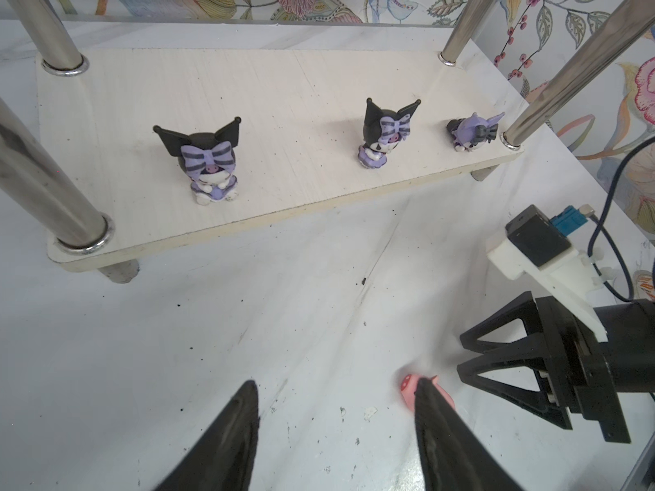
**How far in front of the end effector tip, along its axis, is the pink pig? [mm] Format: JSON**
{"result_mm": 114}

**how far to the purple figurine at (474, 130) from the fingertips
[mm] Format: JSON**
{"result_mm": 302}

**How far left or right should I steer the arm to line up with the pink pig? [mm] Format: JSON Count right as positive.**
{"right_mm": 66}

